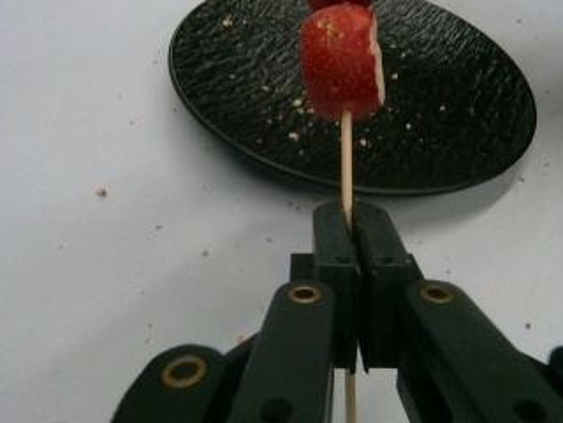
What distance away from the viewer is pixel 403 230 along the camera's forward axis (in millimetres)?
173

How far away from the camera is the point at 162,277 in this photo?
151 mm

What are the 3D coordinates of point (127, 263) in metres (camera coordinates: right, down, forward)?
(-0.060, 0.020, 0.154)

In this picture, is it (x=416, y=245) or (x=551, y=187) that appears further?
(x=551, y=187)

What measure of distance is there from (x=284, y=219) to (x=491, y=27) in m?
0.274

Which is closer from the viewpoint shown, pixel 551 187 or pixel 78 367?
pixel 78 367

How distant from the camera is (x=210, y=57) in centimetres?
21.6

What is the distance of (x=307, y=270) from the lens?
8.7 cm

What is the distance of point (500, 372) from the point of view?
0.164 ft

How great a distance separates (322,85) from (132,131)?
0.134m

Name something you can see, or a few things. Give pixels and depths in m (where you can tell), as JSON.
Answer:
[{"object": "black plate", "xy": [451, 97], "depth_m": 0.222}, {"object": "skewer", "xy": [343, 163]}]

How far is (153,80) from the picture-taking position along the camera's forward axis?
227mm

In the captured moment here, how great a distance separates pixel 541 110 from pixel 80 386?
0.955 ft

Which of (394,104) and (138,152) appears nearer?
(138,152)

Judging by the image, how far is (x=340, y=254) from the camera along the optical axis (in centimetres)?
8.2

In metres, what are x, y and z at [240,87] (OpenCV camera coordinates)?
(-0.022, -0.067, 0.207)

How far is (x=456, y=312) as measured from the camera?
0.209 ft

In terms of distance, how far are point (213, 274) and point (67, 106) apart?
12.9cm
